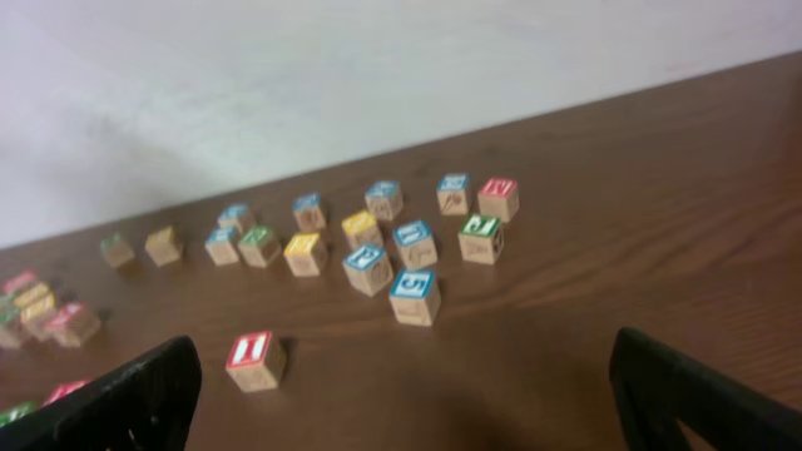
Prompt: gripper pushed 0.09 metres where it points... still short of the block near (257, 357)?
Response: yes

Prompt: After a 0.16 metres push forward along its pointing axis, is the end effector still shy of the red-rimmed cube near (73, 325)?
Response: yes

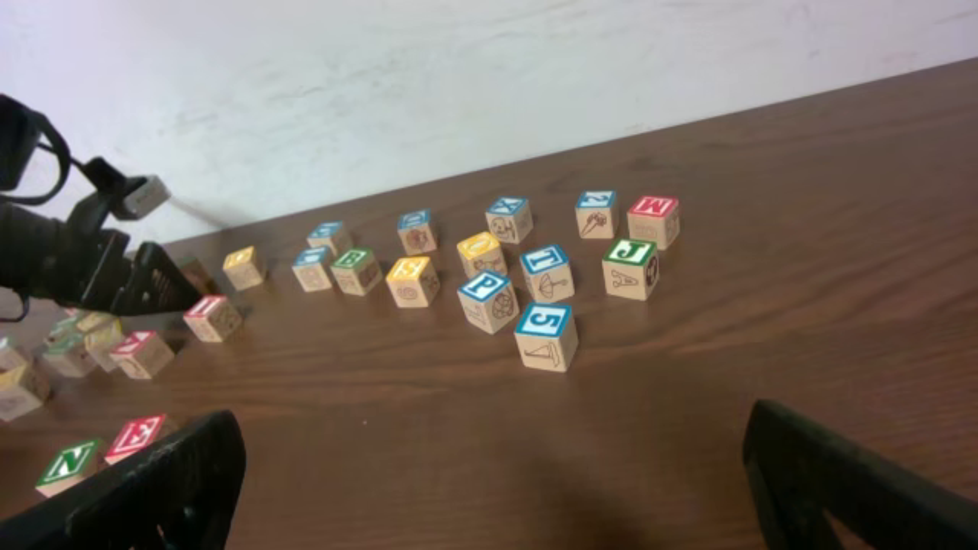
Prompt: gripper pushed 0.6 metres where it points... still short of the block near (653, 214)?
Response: no

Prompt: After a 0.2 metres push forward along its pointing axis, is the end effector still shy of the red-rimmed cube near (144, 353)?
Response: yes

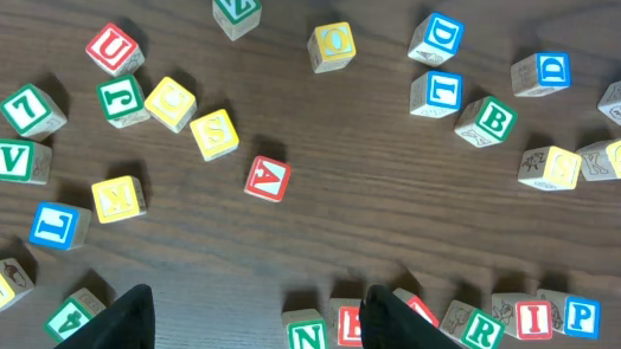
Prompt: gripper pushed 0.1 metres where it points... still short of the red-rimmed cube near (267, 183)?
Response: yes

